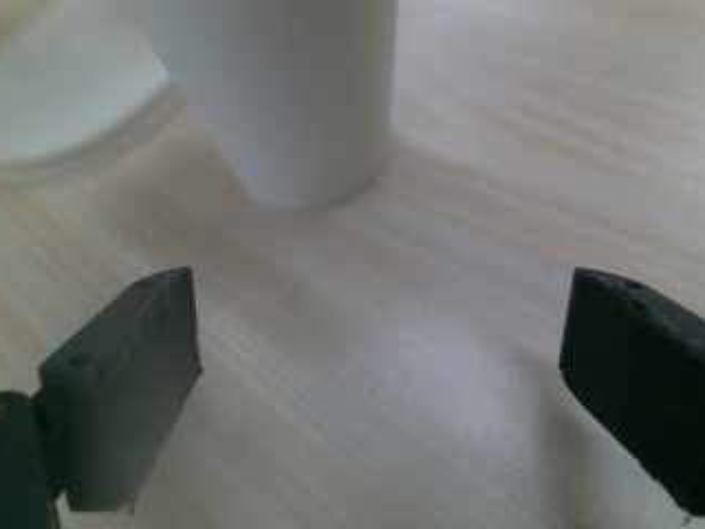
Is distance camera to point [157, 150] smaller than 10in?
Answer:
yes
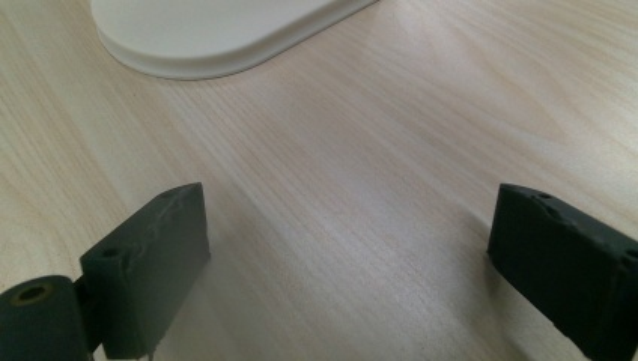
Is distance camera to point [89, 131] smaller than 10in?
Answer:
yes
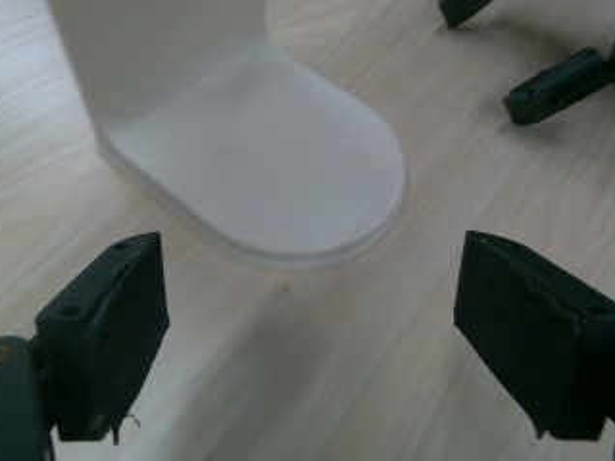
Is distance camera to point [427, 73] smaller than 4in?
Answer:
no
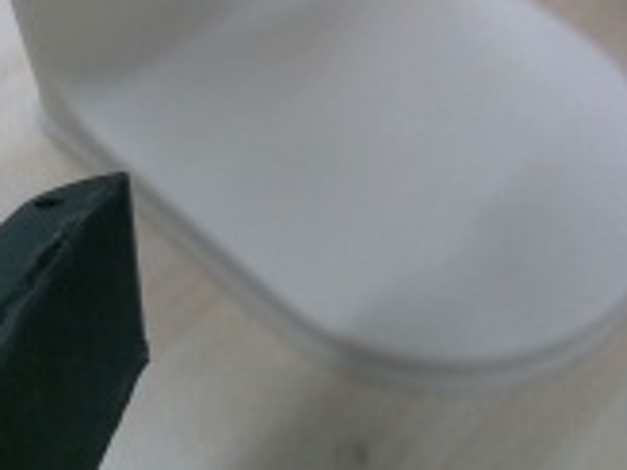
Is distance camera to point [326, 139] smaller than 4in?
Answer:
no
